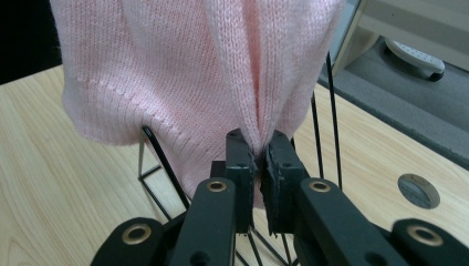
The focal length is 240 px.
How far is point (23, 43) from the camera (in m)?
1.059
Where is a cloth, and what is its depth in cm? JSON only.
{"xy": [197, 69], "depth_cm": 10.5}
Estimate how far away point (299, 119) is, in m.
0.126
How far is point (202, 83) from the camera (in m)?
0.110
